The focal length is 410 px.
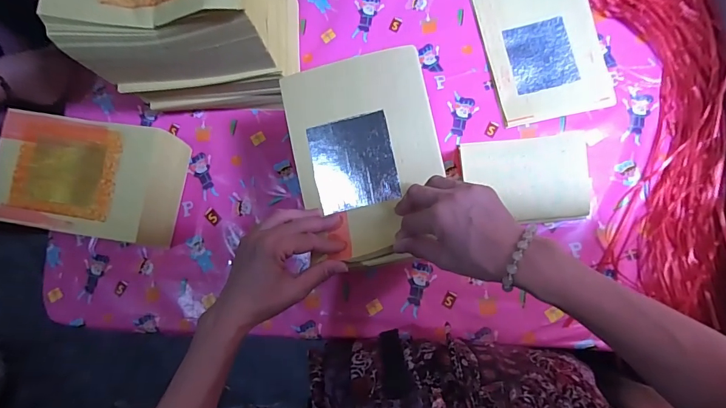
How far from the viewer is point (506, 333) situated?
57.2 centimetres

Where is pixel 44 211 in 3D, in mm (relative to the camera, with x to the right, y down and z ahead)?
(-433, 10, 558)

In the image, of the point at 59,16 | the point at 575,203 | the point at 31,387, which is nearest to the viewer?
the point at 59,16

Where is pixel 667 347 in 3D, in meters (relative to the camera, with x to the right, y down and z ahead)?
(0.220, 0.104, 0.296)

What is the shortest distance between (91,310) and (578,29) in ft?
2.777

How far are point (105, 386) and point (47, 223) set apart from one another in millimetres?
1208

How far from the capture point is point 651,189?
1.874 ft

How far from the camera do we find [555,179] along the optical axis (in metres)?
0.548

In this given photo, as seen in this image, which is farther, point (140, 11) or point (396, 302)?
point (396, 302)

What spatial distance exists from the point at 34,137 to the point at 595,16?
83.2 centimetres

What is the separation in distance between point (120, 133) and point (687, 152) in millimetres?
777

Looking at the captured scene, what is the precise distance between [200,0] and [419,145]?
271 mm

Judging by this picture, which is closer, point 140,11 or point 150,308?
point 140,11

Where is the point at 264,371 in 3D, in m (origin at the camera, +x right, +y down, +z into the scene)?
(-0.322, 0.551, 1.348)

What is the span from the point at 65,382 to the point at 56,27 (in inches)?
56.65

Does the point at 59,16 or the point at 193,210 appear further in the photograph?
the point at 193,210

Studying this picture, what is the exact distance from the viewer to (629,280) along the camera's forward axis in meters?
0.559

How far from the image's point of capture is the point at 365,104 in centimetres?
45.7

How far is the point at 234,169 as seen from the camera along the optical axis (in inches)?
25.18

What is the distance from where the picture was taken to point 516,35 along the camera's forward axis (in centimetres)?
62.5

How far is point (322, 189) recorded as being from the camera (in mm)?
459

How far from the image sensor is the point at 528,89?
2.011ft

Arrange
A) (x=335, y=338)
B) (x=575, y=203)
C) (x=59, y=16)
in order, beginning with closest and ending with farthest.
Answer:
(x=59, y=16)
(x=575, y=203)
(x=335, y=338)
